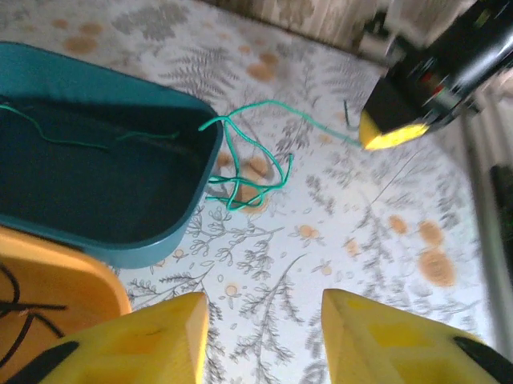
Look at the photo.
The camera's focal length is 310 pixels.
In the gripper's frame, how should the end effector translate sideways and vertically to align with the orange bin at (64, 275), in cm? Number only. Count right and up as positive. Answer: (-13, -7)
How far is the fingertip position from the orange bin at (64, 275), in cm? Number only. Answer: 18
